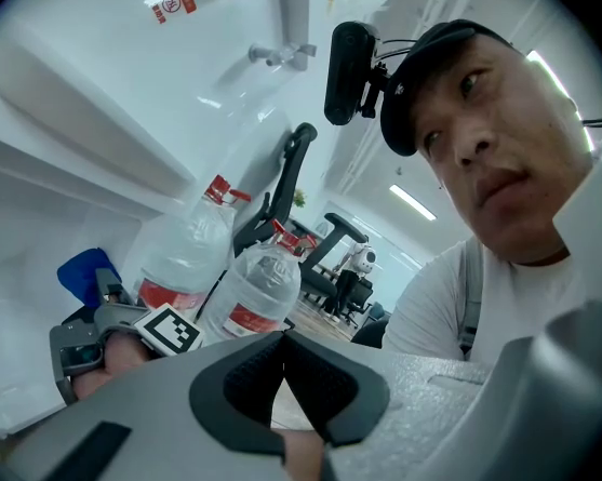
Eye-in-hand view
Give me the range from the camera to pixel x=299, y=243. A rough figure will do.
Answer:
about 566 mm
Pixel x=214, y=239 nearer to the lens than pixel x=365, y=219?
Answer:
yes
How much more depth does pixel x=417, y=190 have than pixel x=310, y=127? A rough figure will do.
Answer:
about 2421 mm
So how far is pixel x=208, y=240 from pixel x=214, y=239? A rough figure will do.
Answer:
about 17 mm
How far would I have to move to get from pixel x=417, y=190 to pixel x=365, y=219 in a straight line? A rough figure will do.
Answer:
about 1426 mm
Ranking pixel x=208, y=240 and pixel x=256, y=171 by distance from the camera, which comes out farther?
Answer:
pixel x=256, y=171
